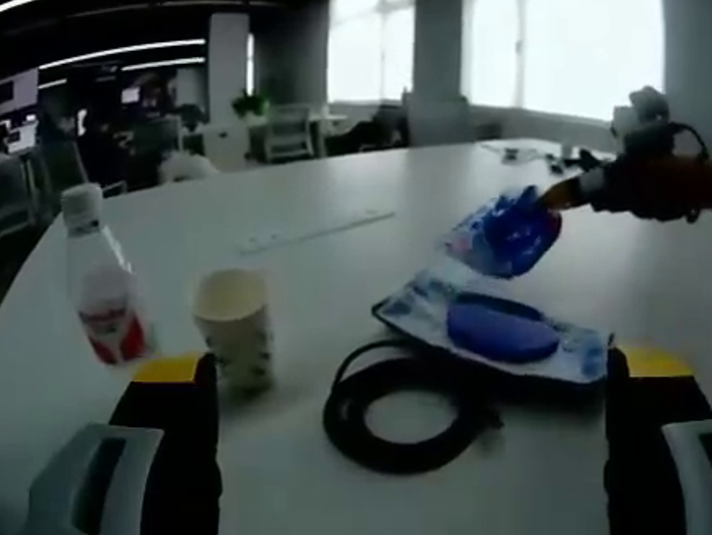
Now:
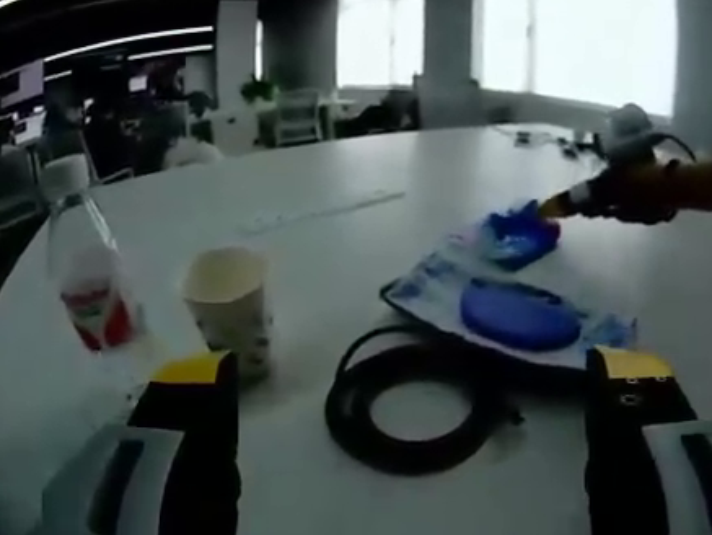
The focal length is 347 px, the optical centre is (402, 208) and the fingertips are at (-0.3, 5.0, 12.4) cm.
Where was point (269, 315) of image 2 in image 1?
[271, 331]
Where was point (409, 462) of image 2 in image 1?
[400, 463]
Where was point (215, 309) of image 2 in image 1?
[223, 326]
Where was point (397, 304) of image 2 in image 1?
[388, 321]
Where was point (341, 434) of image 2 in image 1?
[337, 438]
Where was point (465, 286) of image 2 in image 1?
[451, 303]
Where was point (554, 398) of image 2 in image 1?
[535, 405]
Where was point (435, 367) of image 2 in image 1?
[424, 378]
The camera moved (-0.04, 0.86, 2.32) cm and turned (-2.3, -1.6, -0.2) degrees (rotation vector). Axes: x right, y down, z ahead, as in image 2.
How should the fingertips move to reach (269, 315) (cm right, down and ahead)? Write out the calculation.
Same point in image 1: (271, 331)
Lens distortion: too large to triangulate
Depth ~ 21.9 cm
Right of the camera ~ -9.2 cm
Down from the camera ~ 7.4 cm
From the fingertips = (right, down, depth) - fingertips = (-9.2, 7.4, 21.9) - (-0.3, 5.0, 12.4) = (-8.9, 2.4, 9.5) cm
Would closing now pinch that exact spot? no
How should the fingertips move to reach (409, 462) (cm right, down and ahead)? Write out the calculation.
Same point in image 1: (400, 463)
Lens distortion: too large to triangulate
Depth ~ 15.6 cm
Right of the camera ~ 0.4 cm
Down from the camera ~ 14.1 cm
From the fingertips = (right, down, depth) - fingertips = (0.4, 14.1, 15.6) - (-0.3, 5.0, 12.4) = (0.7, 9.1, 3.2) cm
Would closing now pinch that exact spot? no
